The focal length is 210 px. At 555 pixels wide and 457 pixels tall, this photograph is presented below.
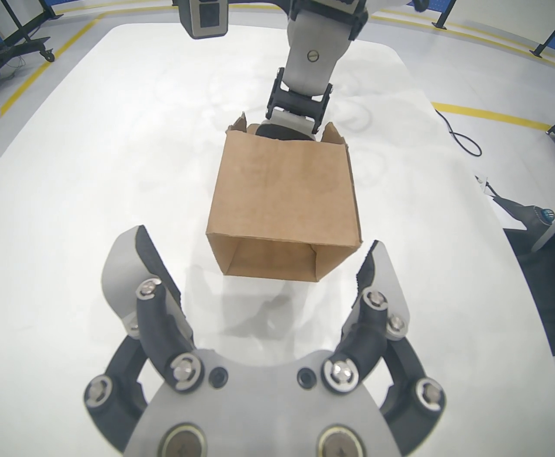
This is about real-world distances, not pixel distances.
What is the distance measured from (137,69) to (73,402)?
423 millimetres

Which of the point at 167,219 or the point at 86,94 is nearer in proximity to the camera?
the point at 167,219

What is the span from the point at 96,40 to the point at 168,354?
2785 mm

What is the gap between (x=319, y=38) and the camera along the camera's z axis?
13.4 cm

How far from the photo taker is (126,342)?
0.077 m

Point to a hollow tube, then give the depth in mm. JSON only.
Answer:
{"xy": [281, 194], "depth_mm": 112}

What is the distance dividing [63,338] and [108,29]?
2.906 metres

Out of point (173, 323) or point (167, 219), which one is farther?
point (167, 219)

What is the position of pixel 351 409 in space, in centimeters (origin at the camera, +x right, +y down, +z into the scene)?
(2.3, 4.6, 5.2)

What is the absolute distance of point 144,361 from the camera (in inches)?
3.06

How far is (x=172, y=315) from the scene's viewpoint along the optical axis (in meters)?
0.075

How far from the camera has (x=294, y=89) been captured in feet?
0.567

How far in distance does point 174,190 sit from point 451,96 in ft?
6.986

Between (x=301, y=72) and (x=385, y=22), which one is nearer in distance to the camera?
(x=301, y=72)

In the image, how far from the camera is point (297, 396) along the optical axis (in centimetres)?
5.5

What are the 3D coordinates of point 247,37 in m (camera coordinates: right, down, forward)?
(-0.034, -0.377, 0.380)

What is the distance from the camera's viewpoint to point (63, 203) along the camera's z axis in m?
0.196

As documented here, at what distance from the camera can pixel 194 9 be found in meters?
0.143
